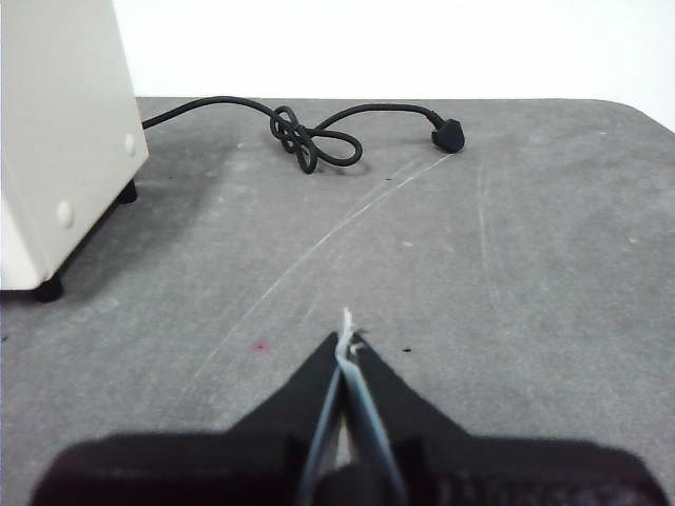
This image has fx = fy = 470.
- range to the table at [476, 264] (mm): 361
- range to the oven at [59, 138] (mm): 301
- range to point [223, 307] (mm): 319
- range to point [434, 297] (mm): 329
